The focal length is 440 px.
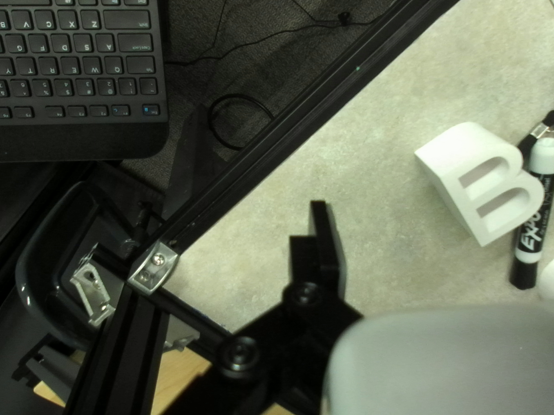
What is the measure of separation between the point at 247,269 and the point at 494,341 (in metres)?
0.256

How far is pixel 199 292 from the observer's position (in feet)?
1.078

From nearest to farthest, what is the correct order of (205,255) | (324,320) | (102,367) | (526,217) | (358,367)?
(358,367), (324,320), (102,367), (526,217), (205,255)

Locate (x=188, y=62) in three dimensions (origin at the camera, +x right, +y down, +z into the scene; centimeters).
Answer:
(-21.8, -35.6, 106.4)

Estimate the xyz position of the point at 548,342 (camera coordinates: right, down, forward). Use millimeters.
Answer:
(46, 23, 75)

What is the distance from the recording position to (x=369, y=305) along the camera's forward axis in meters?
0.353

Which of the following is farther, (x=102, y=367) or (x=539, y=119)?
(x=539, y=119)

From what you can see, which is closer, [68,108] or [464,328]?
[464,328]

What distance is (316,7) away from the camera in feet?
3.351

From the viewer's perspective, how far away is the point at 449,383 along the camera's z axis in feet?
0.225

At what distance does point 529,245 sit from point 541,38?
0.466 ft

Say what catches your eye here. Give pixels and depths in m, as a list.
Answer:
- black frame rail (299,107): 0.273 m
- keyboard (21,66): 0.389 m

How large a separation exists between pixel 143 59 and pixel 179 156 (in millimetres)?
585

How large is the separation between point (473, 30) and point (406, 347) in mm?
241

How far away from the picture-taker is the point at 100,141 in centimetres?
43.2

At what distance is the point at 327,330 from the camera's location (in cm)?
9.6

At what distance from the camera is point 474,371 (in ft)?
0.231

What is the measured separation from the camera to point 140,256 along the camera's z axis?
0.301m
